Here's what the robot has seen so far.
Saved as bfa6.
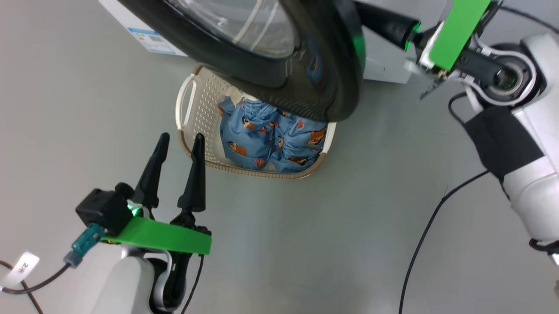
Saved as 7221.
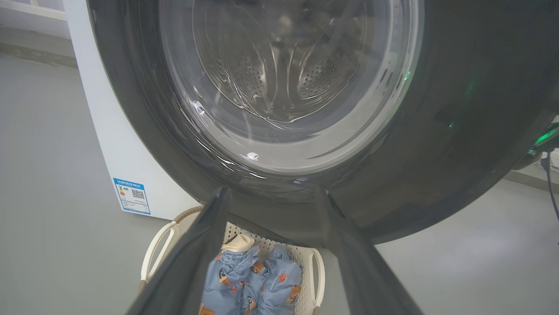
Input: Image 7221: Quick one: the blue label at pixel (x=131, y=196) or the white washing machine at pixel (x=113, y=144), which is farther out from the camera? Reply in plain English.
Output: For the white washing machine at pixel (x=113, y=144) versus the blue label at pixel (x=131, y=196), the deeper object is the blue label.
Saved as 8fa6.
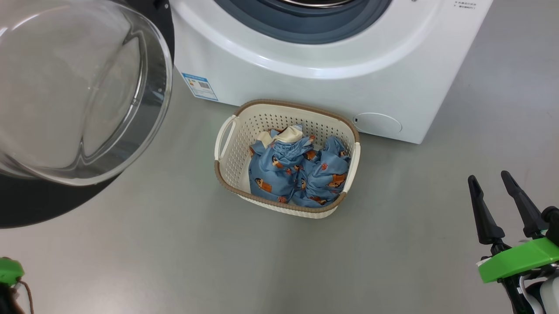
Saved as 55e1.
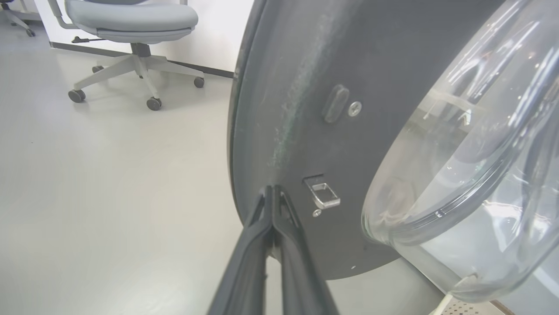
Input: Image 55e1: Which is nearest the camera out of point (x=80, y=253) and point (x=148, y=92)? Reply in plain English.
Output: From the camera's viewpoint, the closer of point (x=80, y=253) and point (x=148, y=92) is point (x=80, y=253).
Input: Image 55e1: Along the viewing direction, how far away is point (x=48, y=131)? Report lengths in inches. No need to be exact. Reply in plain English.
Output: The depth of point (x=48, y=131) is 30 inches.
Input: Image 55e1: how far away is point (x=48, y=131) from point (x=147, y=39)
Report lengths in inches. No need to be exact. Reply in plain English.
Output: A string stretched from point (x=147, y=39) to point (x=48, y=131) would measure 20 inches.
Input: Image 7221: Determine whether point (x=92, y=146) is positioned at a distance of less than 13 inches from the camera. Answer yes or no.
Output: No.
